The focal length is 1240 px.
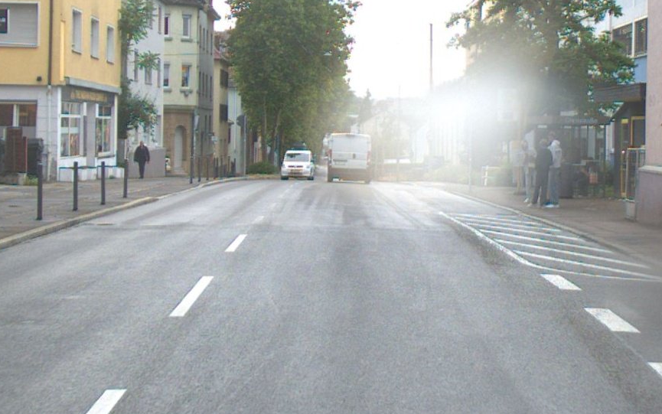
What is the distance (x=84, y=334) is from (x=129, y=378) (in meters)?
1.80

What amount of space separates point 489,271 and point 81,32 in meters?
33.7

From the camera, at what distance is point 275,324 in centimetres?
1017

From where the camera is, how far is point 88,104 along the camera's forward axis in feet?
157

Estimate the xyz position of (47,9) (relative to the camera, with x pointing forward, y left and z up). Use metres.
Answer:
(42.73, 9.77, 6.50)

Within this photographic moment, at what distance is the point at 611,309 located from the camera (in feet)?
39.9

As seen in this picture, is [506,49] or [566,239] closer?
[566,239]

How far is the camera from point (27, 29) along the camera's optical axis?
1694 inches

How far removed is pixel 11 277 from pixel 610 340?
22.3 ft

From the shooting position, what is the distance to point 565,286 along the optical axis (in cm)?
1399

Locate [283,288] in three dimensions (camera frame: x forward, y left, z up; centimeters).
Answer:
(1246, 47, -78)

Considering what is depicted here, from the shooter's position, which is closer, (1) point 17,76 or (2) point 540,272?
(2) point 540,272

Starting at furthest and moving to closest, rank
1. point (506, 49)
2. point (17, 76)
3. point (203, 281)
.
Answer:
point (506, 49)
point (17, 76)
point (203, 281)

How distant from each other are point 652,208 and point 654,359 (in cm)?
1571

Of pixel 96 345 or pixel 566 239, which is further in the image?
pixel 566 239

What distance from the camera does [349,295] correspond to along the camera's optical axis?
12.2 metres

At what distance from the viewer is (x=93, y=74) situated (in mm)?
48437

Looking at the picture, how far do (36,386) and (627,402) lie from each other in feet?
12.0

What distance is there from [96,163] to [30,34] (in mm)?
8250

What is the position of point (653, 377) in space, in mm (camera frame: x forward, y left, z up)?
(8411, -2192, -1107)

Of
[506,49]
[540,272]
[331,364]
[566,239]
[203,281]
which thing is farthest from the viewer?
[506,49]

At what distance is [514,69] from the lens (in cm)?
4389

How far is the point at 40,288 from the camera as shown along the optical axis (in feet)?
41.5
